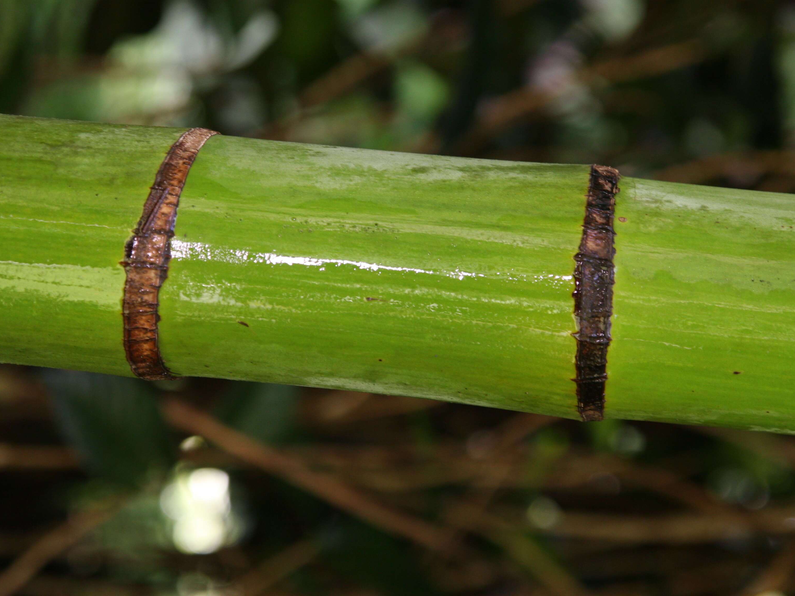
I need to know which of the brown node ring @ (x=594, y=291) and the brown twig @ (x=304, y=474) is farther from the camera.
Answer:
brown twig
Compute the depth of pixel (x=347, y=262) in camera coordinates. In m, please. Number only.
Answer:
0.149
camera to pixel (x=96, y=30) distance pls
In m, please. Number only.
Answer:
0.365
